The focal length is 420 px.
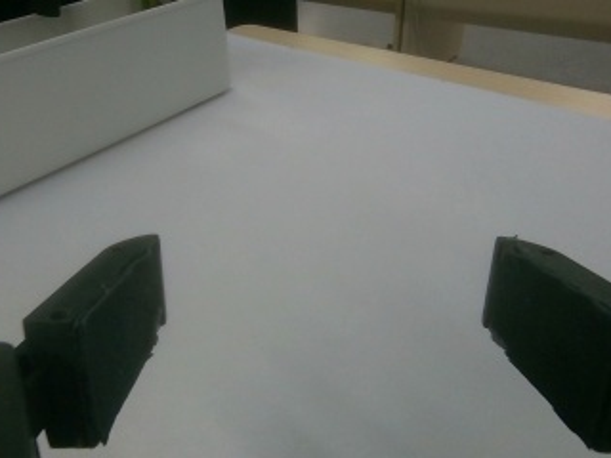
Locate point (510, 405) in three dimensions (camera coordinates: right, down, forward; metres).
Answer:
(0.084, 0.073, 0.174)

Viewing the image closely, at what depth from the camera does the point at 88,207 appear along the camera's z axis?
0.289 meters

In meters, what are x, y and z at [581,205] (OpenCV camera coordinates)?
(0.170, -0.015, 0.263)

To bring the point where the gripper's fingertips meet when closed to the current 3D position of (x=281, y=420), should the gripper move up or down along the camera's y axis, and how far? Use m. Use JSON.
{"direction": "down", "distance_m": 0.072}

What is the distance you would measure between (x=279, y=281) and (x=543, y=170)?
0.200 meters

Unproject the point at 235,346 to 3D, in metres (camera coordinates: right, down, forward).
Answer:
(-0.034, 0.057, 0.201)

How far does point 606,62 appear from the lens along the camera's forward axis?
1.986 meters

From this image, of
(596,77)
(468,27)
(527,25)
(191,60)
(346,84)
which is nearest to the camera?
(191,60)

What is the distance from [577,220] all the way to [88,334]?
0.273 m

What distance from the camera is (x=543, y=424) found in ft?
0.551

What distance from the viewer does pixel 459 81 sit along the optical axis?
0.450 metres

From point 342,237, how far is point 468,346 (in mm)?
93

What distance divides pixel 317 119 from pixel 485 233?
182 millimetres

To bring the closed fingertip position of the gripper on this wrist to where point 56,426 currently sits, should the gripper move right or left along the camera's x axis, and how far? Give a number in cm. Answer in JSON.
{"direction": "left", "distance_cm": 4.3}

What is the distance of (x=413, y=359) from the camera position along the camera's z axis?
0.628 feet

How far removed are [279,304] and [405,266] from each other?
7.4cm

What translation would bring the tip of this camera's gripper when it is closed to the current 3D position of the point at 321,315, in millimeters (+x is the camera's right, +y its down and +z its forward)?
(5, 36, 99)

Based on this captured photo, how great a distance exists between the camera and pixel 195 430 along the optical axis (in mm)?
171

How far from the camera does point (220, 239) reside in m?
0.258

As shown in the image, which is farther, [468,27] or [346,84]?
[468,27]

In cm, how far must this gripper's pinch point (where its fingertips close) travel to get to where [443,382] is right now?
10.7

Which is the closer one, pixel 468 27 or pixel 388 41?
pixel 468 27

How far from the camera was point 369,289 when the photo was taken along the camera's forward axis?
223mm

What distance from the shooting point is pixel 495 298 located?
0.095 meters

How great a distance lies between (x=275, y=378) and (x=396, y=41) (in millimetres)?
1807

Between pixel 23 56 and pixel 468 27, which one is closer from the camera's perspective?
pixel 23 56

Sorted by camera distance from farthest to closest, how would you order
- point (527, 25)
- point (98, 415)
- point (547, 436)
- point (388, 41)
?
1. point (388, 41)
2. point (527, 25)
3. point (547, 436)
4. point (98, 415)
